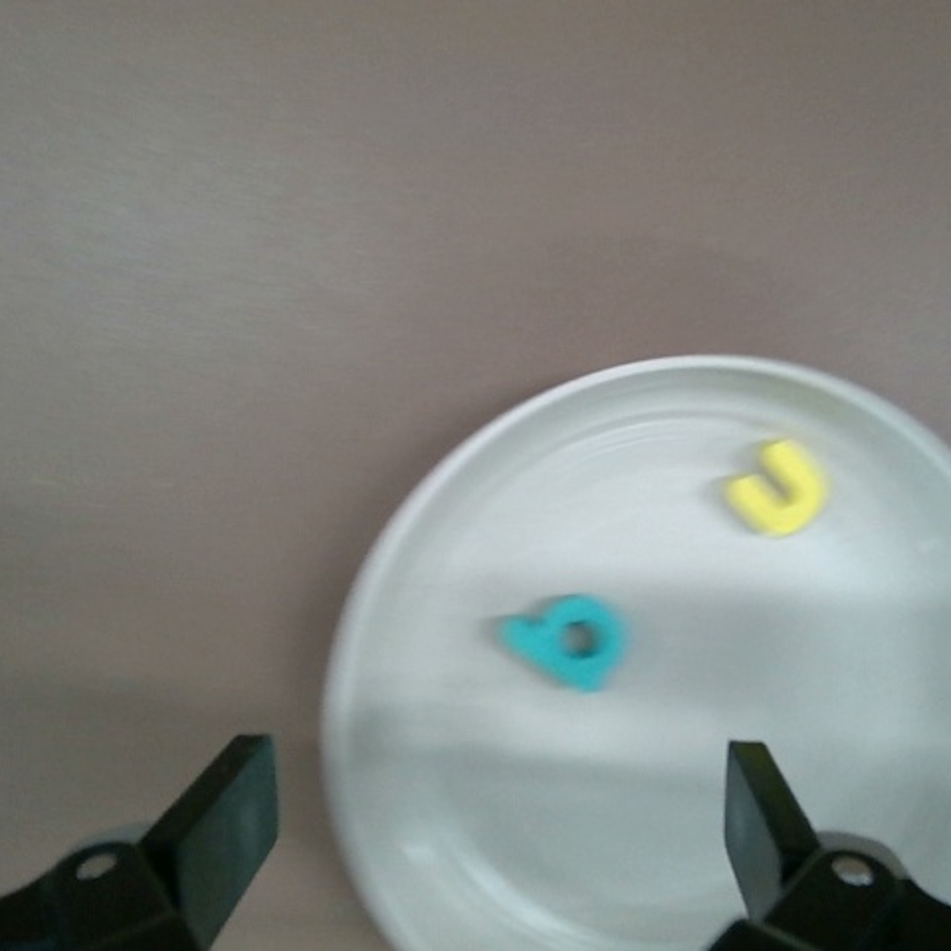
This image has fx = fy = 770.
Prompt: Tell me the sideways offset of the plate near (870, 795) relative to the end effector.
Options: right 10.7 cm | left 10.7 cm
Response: right 10.7 cm

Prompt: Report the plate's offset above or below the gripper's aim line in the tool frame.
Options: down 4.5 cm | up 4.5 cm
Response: down 4.5 cm

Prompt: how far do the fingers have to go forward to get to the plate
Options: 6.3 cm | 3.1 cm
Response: 6.3 cm

